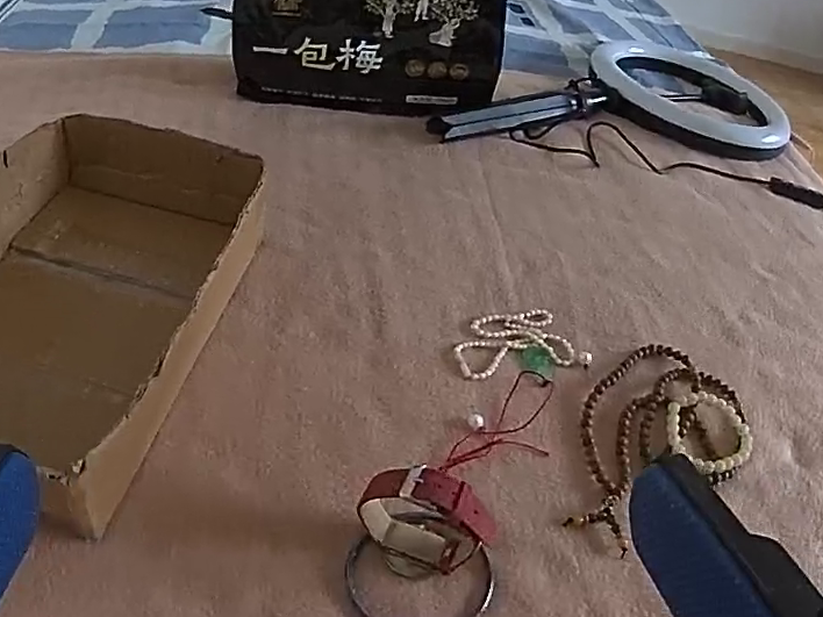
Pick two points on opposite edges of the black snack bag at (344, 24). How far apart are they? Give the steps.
True size ~ 23.7 cm
Opposite edges: (233, 13), (504, 40)
Size in pixels = sqrt((504 - 233)**2 + (40 - 13)**2) = 272 px
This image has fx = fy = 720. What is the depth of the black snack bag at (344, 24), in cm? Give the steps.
Depth = focal length * true size / size in pixels = 720 * 23.7 / 272 = 62.7 cm
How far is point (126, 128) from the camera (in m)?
0.478
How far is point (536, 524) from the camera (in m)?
0.338
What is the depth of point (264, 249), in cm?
48.6
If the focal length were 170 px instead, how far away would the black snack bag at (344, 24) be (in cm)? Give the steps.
Depth = focal length * true size / size in pixels = 170 * 23.7 / 272 = 14.8 cm
